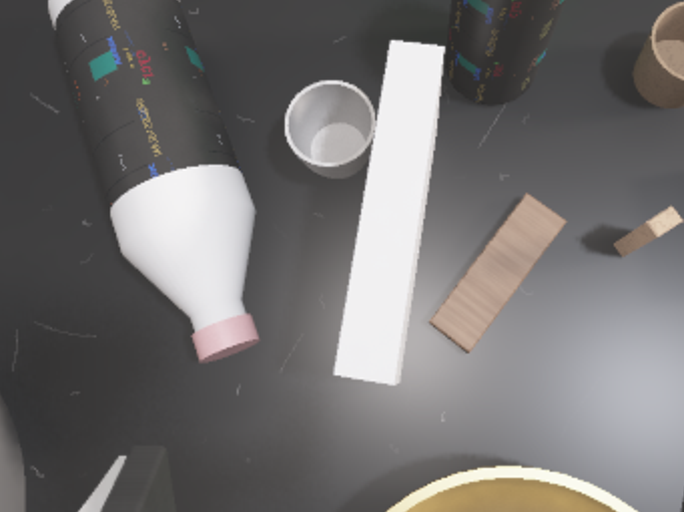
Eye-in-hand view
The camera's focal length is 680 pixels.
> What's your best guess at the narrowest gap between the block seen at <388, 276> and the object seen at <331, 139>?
0.7 centimeters.
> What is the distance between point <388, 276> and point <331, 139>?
14.1 centimeters.
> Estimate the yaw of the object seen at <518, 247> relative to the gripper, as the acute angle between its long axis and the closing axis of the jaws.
51 deg.
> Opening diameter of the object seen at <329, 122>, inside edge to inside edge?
4.3 centimeters.
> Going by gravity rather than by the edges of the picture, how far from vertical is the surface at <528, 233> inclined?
90 deg.
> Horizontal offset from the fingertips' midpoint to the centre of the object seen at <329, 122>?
14.9 centimeters.
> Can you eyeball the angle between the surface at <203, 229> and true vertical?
54 deg.
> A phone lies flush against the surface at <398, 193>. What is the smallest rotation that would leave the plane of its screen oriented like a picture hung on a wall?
90 deg.
